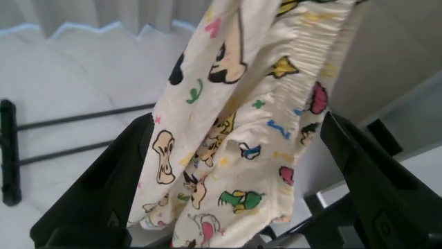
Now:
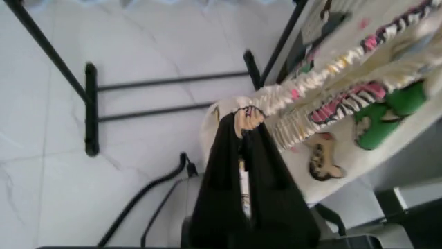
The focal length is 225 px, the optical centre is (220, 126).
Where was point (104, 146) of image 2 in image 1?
[29, 191]
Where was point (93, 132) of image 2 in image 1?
[12, 178]
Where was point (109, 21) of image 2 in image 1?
[30, 52]
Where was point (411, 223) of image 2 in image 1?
[309, 230]
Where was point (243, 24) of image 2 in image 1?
[177, 52]
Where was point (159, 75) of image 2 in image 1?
[92, 107]
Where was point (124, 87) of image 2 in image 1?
[52, 123]
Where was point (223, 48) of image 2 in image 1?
[159, 76]
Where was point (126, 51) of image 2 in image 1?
[52, 84]
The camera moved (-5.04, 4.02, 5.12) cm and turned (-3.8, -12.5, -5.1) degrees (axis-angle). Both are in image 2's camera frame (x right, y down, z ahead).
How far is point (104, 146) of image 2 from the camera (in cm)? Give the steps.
Match in image 1: (29, 191)
Lens distortion: small
Corrected for the turn = (29, 191) rotated by (3.8, 12.5, 5.1) degrees = (100, 155)
Disparity in y = 155 - 146 = 9 px, too small to triangulate
Depth by eye ≈ 82.8 cm
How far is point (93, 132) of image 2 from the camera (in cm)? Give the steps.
Match in image 1: (12, 178)
Lens distortion: small
Corrected for the turn = (12, 178) rotated by (3.8, 12.5, 5.1) degrees = (88, 142)
Disparity in y = 142 - 132 = 10 px
Pixels from centre = 142 - 126 = 16 px
Depth = (focal length · move down - pixels from centre · move ahead) / disparity = (225 · 4.02 - 16 · 5.12) / 10 = (904.5 - 81.92) / 10 = 822.58 / 10 = 82.3 cm
